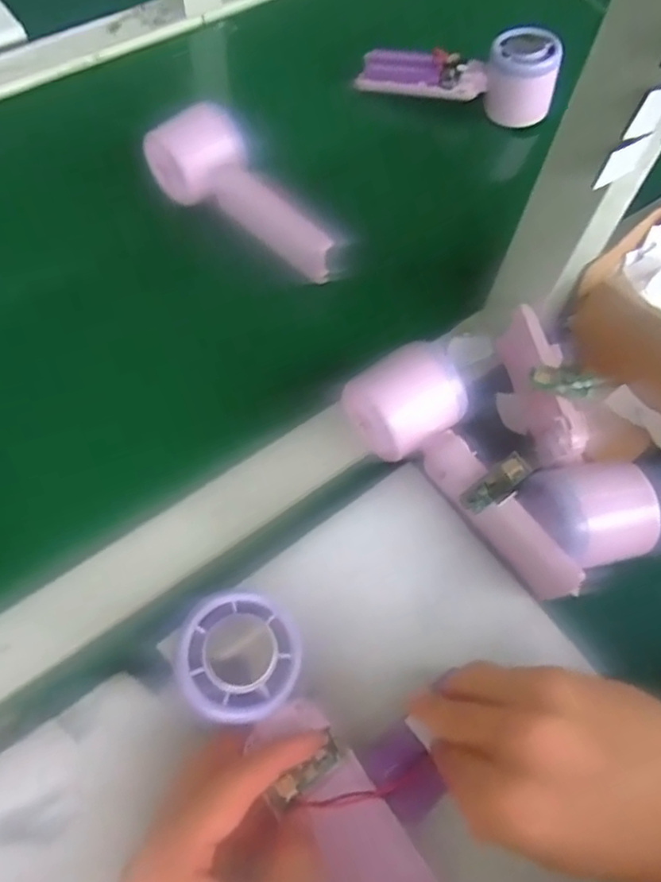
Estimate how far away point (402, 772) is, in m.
0.296
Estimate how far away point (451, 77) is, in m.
0.509
